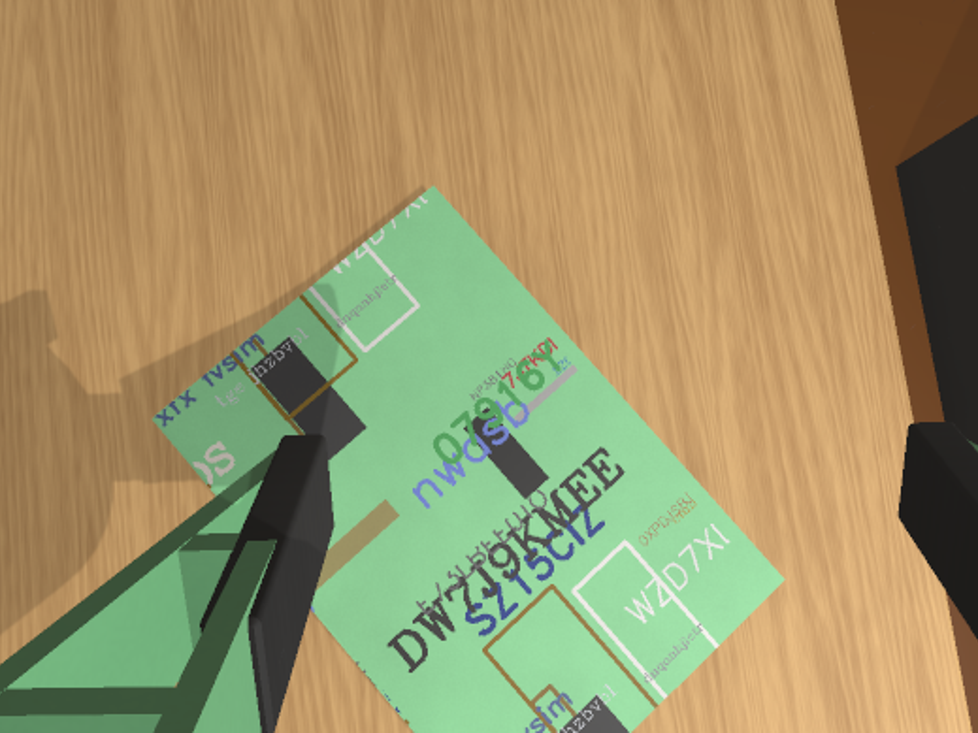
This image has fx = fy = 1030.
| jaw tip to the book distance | 230 millimetres |
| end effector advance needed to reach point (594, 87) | 283 millimetres |
